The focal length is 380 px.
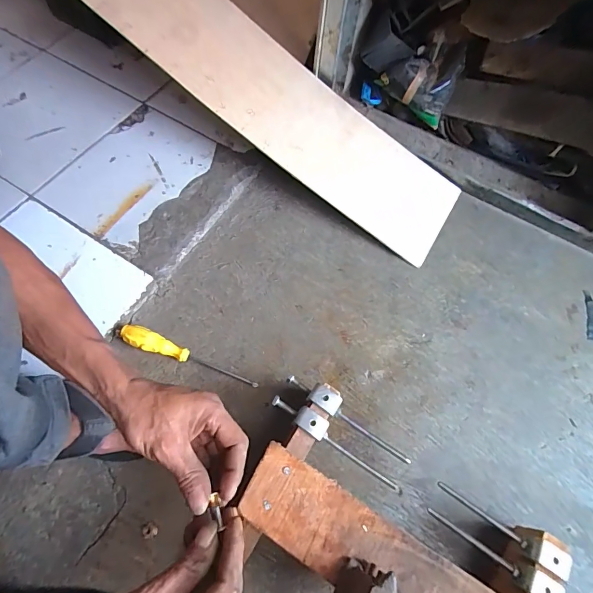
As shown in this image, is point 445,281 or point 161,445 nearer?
point 161,445

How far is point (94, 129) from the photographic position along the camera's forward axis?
724mm

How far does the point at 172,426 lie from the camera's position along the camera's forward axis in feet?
1.106

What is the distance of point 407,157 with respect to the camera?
71.7 centimetres

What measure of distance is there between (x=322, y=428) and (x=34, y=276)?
360mm

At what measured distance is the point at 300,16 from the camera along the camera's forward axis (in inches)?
40.80

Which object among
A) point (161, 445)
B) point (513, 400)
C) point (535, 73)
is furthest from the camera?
point (535, 73)

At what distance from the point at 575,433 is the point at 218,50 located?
33.14 inches

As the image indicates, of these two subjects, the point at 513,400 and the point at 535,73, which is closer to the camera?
the point at 513,400

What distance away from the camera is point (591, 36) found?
1.954ft

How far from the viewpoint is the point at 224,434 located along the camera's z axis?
0.350 metres

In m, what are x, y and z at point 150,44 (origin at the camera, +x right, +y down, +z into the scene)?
(-0.241, -0.419, 0.592)

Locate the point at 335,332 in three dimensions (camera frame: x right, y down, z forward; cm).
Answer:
(6.3, 5.5, 62.5)

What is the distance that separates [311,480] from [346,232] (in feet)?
1.368

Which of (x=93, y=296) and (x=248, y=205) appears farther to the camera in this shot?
(x=248, y=205)

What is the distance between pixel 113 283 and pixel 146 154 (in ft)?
0.904

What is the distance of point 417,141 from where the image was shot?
771 mm

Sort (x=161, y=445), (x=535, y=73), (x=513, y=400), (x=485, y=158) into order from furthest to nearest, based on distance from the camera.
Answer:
(x=485, y=158), (x=535, y=73), (x=513, y=400), (x=161, y=445)

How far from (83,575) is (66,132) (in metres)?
0.731

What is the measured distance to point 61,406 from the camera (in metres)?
0.498

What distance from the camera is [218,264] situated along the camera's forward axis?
666mm

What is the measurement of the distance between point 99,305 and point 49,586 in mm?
356

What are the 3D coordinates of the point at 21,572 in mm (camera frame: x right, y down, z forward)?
(-333, 330, 478)
